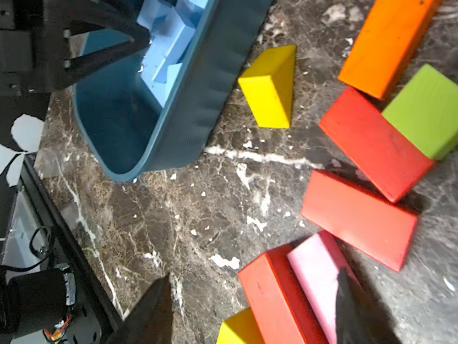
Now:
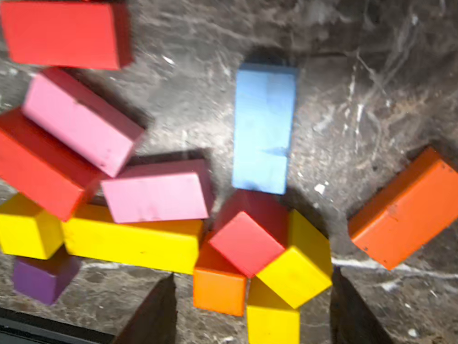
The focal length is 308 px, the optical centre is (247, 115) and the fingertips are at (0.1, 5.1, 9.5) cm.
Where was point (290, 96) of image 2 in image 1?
out of view
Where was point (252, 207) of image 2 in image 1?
out of view
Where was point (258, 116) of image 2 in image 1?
out of view
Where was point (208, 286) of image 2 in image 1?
out of view
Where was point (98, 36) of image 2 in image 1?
[390, 235]
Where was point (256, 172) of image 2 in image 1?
out of view
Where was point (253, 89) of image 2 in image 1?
out of view
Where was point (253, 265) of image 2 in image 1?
out of view
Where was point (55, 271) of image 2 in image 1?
out of view
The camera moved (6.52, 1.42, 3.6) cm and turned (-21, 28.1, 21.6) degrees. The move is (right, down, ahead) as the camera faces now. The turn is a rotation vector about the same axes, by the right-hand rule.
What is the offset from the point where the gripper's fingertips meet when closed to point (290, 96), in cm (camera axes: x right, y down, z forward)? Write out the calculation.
Same point in image 1: out of view, so can't triangulate
Depth: about 14.3 cm
Right of the camera = (x - centre x) * depth / focal length = (290 - 247) * 14.3 / 308 = 2.0 cm
Down from the camera = (y - centre y) * depth / focal length = (96 - 115) * 14.3 / 308 = -0.9 cm
From the fingertips = (right, down, depth) - fingertips = (2.0, -0.9, 14.3) - (0.1, 5.1, 9.5) = (1.9, -6.0, 4.8) cm
Between the fingers? no
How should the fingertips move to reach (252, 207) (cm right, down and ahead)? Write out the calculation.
Same point in image 1: out of view, so can't triangulate
Depth: about 15.7 cm
Right of the camera: about 0.2 cm
Down from the camera: about 4.4 cm
From the fingertips = (right, down, depth) - fingertips = (0.2, 4.4, 15.7) - (0.1, 5.1, 9.5) = (0.1, -0.7, 6.2) cm
Between the fingers? no
